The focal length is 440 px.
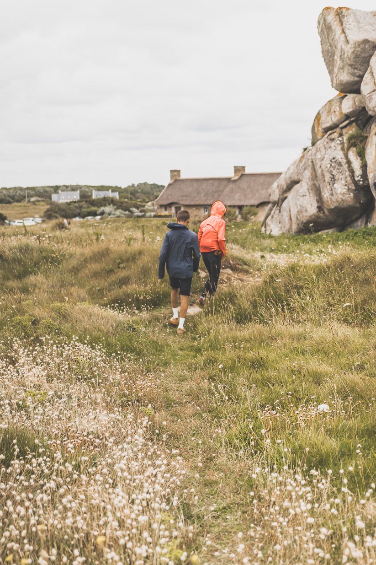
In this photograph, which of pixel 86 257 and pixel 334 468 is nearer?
pixel 334 468

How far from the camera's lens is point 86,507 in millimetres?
3106

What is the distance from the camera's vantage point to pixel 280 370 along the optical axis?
579cm

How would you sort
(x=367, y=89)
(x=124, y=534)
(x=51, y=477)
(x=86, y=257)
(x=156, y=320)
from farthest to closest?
(x=367, y=89) > (x=86, y=257) > (x=156, y=320) > (x=51, y=477) > (x=124, y=534)

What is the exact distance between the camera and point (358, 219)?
56.8 feet

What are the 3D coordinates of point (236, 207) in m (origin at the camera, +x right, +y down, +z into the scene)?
(5.47, -8.32, 49.19)

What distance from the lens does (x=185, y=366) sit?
22.3ft

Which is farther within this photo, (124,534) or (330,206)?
(330,206)

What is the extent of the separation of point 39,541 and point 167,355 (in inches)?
178

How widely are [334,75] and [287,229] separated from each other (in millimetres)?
6511

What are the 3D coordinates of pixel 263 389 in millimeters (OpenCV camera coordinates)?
(955, 1355, 5526)

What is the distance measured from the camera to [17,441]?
401cm

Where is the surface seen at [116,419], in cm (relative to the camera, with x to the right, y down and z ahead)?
(-76, 146, 467)

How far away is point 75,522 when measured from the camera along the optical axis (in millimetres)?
2988

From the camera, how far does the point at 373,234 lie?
582 inches

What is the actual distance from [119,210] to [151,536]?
59.2m

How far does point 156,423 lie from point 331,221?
15187 millimetres

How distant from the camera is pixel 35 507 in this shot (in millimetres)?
3245

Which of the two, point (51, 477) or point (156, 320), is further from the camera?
point (156, 320)

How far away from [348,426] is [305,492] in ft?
3.68

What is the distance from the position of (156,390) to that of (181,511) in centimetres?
260

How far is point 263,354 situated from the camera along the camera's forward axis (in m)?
6.37

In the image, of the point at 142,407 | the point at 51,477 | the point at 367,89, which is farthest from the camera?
the point at 367,89
